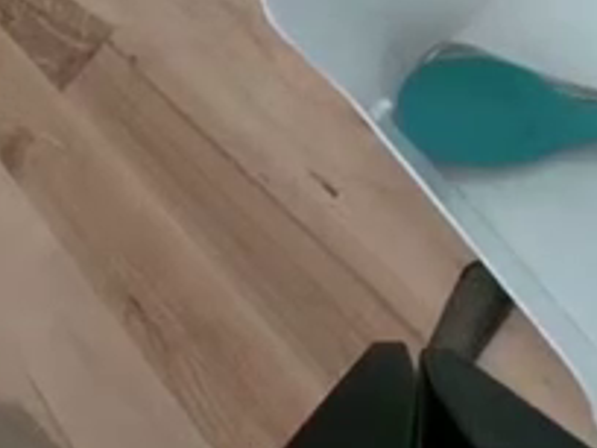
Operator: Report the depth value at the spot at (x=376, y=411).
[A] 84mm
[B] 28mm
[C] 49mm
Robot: [A]
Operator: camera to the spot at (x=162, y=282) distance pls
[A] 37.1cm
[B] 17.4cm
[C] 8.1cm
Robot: [A]
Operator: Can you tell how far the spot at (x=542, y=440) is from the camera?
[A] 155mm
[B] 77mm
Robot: [B]
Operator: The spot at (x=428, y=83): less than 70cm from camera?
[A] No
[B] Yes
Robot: [B]
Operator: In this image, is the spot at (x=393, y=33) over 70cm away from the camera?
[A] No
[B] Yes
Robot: [A]
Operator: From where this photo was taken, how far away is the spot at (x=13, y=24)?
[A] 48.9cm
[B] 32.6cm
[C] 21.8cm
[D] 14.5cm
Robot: [A]
